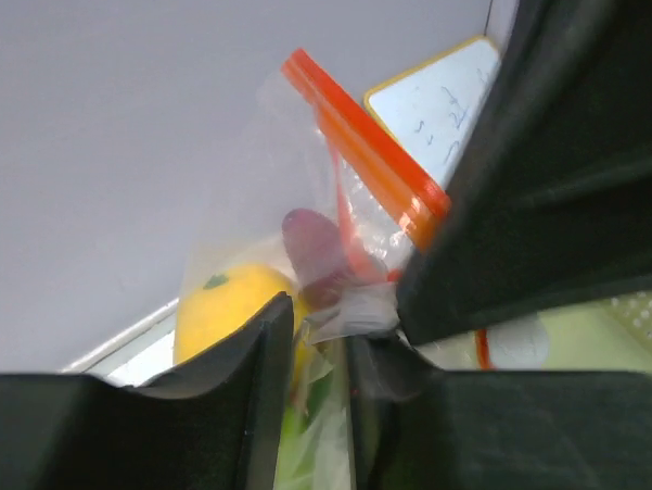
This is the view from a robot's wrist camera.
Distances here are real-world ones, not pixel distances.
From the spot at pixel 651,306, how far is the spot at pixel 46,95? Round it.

59 centimetres

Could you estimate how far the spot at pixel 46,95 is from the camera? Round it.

33 centimetres

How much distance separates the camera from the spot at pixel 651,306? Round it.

43 centimetres

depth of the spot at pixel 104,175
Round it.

39 centimetres

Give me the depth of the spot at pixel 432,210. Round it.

10 centimetres

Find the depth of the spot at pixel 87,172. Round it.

38 centimetres

